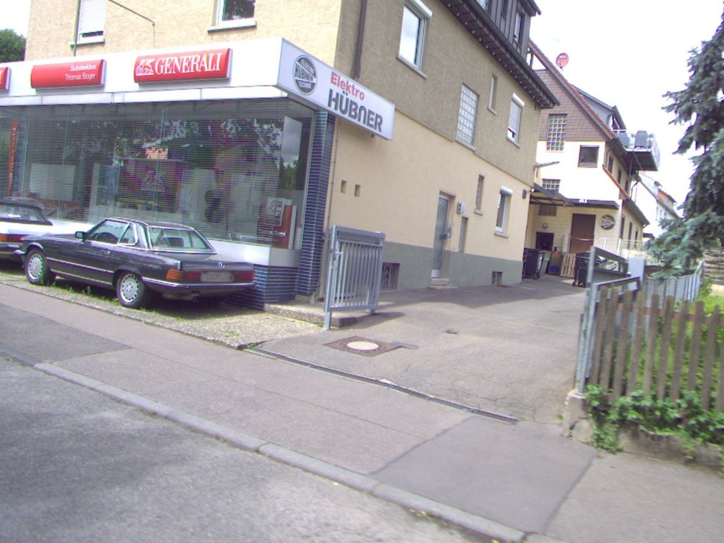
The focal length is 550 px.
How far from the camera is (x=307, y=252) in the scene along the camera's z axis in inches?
405

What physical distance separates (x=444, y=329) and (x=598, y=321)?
14.4ft

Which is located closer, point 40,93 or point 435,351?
point 435,351

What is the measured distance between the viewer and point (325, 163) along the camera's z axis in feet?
33.5

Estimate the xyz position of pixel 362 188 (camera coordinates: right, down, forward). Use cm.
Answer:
(3, -163, 1128)

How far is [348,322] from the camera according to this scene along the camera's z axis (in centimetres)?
896

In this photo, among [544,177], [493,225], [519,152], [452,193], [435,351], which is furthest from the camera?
[544,177]

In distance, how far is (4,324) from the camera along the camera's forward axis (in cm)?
716

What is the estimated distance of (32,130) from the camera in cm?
1569

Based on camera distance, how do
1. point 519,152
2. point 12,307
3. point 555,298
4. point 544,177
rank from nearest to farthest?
point 12,307
point 555,298
point 519,152
point 544,177

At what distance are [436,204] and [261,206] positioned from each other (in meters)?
4.73

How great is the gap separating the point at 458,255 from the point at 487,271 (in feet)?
7.95

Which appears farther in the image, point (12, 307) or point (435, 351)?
point (12, 307)

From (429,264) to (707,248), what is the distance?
8.52 meters

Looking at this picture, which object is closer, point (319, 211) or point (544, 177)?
point (319, 211)

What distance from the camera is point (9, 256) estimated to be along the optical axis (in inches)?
452

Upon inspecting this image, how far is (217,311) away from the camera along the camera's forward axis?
967 centimetres

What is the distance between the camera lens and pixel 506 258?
1885 centimetres

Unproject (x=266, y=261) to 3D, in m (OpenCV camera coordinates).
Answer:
(-1.60, -0.18, 9.76)

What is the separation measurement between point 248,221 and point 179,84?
2.75 meters

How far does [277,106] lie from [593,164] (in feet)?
89.7

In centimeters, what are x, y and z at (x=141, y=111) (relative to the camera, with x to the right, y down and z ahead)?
(-459, -327, 1234)

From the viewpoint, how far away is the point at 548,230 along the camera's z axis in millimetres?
29881
